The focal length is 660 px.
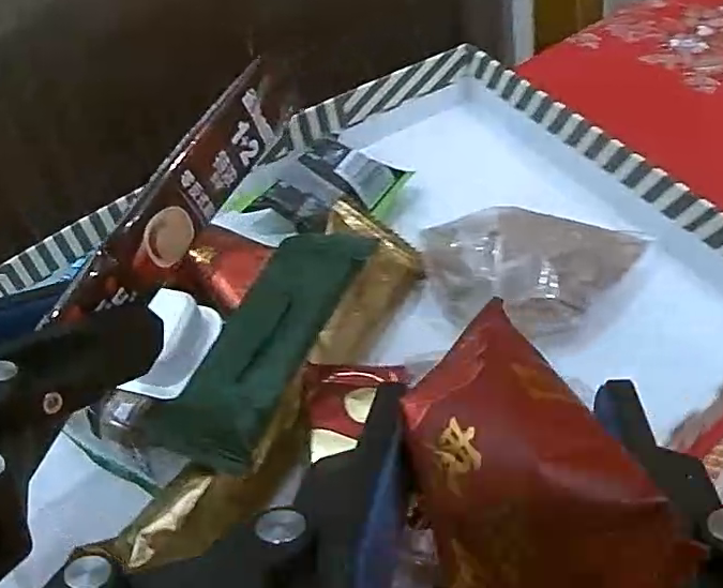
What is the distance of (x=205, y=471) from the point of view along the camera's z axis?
0.204m

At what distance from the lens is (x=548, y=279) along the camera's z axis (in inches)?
8.48

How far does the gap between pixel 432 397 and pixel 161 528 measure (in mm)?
128

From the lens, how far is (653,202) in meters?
0.250

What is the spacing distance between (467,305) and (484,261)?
0.019 metres

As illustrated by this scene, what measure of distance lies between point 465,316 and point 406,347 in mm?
28

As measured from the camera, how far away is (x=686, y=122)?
1.045 ft

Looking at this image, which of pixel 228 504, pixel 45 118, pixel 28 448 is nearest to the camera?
pixel 28 448

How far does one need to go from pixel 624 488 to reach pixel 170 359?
0.186 metres

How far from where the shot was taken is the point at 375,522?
9.2 cm

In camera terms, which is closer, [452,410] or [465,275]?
[452,410]

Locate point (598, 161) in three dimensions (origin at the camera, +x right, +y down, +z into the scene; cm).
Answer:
(10.3, -5.8, 27.2)

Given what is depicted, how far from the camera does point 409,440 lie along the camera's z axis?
10.8 centimetres

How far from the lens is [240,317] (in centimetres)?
23.7

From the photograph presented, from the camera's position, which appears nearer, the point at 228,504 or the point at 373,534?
the point at 373,534

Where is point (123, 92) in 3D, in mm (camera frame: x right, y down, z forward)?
(-184, -144, 458)

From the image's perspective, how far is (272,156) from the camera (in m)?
0.320

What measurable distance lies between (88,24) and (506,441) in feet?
1.442

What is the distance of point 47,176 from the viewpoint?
0.452 metres

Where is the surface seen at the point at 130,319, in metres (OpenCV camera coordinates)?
(-0.057, 0.007, 0.155)

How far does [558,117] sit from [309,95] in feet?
1.079

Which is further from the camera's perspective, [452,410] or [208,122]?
[208,122]

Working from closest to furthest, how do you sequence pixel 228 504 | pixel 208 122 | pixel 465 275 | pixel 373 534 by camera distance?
pixel 373 534 → pixel 208 122 → pixel 228 504 → pixel 465 275
